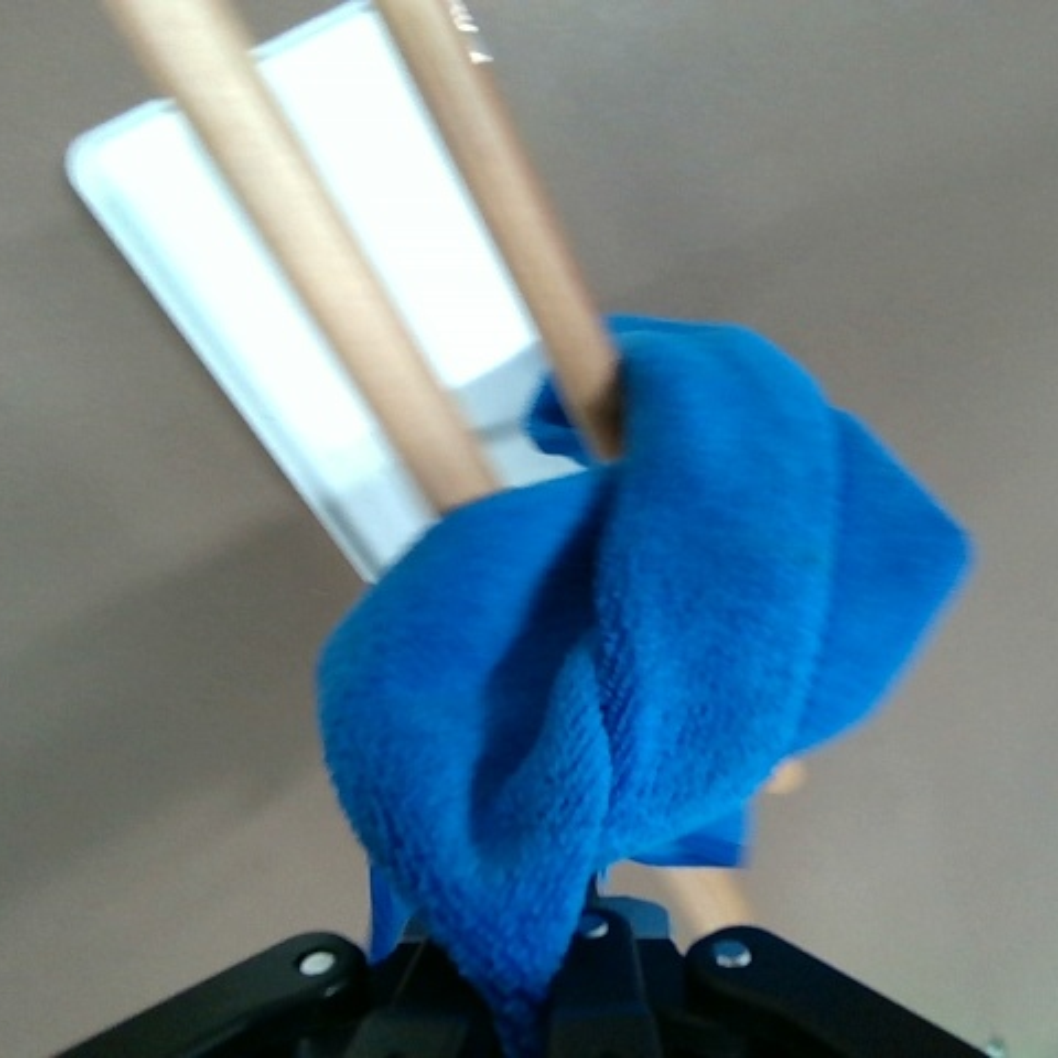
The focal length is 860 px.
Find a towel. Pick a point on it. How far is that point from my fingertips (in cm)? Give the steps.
Where the fingertips would meet: at (552, 861), depth ≈ 16.4 cm
Towel: at (563, 695), depth ≈ 11.4 cm
Ahead = object depth - fingertip depth = 11.4 - 16.4 = -5.0 cm
Right of the fingertips ≈ 0.5 cm
Down from the fingertips ≈ -4.1 cm
Straight-line distance = √(ahead² + right² + down²) = √((-5.0)² + 0.5² + (-4.1)²) = 6.5 cm
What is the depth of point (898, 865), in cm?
45.7
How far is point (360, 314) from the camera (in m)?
0.139
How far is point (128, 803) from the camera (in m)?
0.283
